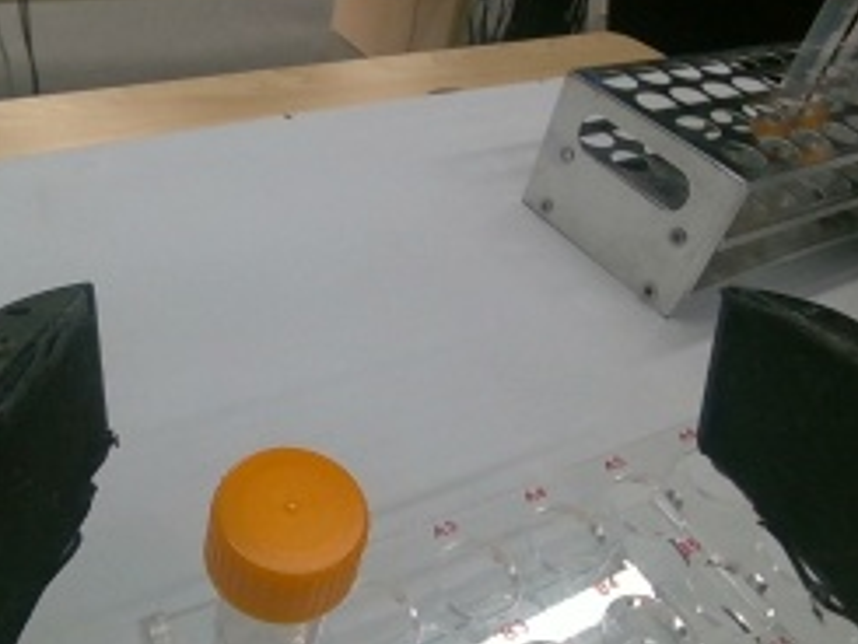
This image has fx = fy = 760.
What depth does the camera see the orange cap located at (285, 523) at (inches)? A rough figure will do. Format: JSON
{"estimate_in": 4}
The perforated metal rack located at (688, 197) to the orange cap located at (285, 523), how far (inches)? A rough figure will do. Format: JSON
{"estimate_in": 12}
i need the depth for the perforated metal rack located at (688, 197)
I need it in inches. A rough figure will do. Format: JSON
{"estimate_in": 13}
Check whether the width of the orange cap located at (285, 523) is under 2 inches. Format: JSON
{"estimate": true}
